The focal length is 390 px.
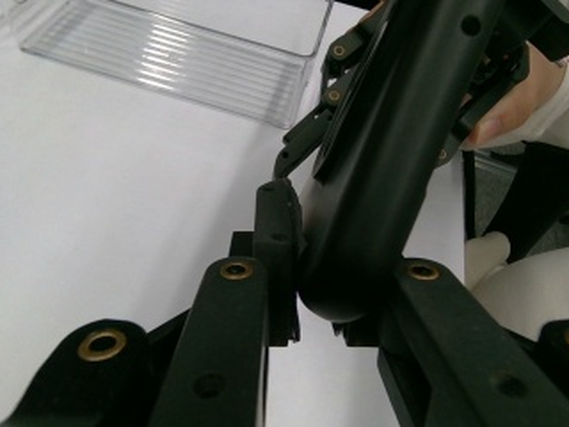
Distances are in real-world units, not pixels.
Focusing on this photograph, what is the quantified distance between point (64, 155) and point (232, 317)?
0.901 feet

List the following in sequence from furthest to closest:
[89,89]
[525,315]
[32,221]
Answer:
[89,89], [525,315], [32,221]

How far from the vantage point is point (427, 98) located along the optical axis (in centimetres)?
7.2

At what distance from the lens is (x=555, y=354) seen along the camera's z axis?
0.060 meters

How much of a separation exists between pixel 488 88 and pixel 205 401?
0.613 ft

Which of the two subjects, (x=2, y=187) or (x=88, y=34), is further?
(x=88, y=34)

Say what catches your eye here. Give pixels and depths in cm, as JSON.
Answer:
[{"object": "black bar", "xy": [384, 168], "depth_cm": 7.4}]

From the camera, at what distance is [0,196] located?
25.7 centimetres

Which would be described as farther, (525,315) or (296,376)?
(525,315)

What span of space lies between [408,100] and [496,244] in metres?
0.398

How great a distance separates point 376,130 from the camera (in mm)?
75

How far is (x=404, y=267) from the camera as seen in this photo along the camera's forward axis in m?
0.081

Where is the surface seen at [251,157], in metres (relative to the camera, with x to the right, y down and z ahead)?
(-0.027, -0.045, 0.314)

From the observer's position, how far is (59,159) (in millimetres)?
282

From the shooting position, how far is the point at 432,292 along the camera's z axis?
0.072 meters

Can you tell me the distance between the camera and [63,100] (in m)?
0.313

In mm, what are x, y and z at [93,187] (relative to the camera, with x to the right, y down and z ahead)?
(-136, -18, 274)
